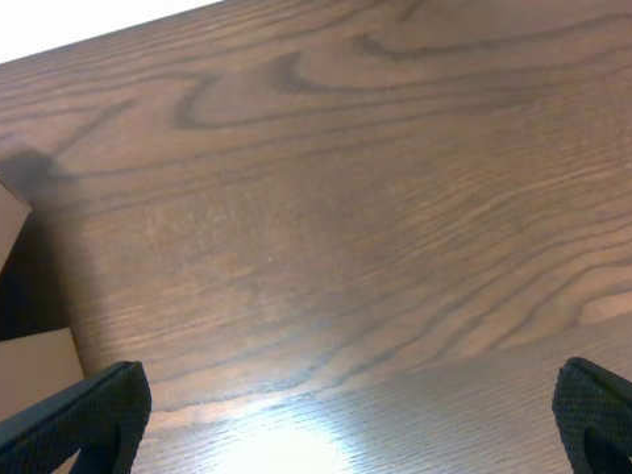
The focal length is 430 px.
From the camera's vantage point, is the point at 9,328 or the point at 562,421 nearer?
the point at 562,421

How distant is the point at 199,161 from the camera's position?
1.233 ft

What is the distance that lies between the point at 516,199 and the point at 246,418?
0.948 feet

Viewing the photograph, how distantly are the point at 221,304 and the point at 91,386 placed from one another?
289mm

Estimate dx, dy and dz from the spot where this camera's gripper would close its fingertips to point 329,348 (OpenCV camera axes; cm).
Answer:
(0.5, 5.8, 26.0)

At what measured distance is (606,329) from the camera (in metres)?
0.331

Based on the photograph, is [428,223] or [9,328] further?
[9,328]

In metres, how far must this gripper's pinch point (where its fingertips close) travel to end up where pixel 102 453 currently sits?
0.050

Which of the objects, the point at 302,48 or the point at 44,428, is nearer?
the point at 44,428

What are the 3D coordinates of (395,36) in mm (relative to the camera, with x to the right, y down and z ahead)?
(69, -173, 363)

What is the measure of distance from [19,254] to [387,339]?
1.071 ft

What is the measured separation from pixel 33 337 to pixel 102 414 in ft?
1.019

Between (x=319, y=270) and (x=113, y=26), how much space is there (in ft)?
0.920

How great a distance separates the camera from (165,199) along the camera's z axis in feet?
1.238

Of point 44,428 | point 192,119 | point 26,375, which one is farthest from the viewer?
point 192,119

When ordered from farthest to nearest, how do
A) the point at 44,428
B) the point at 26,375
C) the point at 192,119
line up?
1. the point at 192,119
2. the point at 26,375
3. the point at 44,428

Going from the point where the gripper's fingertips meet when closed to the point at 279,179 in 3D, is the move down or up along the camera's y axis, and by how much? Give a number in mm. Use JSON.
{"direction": "up", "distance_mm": 83}

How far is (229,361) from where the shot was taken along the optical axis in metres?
0.363

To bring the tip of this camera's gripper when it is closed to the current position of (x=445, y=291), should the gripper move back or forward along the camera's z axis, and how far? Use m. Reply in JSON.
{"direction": "forward", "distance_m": 0.252}

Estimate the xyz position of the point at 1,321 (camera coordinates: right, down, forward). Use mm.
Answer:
(-269, 73, 387)

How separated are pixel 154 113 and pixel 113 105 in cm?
3.8

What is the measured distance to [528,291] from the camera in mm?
339

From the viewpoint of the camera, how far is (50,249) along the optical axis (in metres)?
0.386

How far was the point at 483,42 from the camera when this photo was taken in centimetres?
35.4

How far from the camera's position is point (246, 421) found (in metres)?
0.359

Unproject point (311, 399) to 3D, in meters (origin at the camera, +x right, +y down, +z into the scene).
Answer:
(-0.003, 0.134, 0.354)

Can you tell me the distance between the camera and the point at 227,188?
0.372 m
